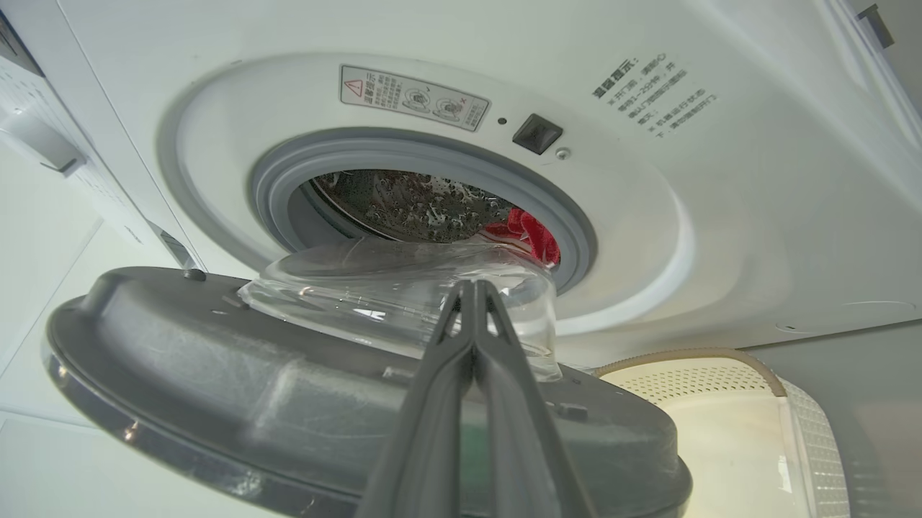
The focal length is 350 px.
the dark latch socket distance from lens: 18.9 centimeters
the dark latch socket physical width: 1.9 centimeters
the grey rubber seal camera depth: 26.1 centimeters
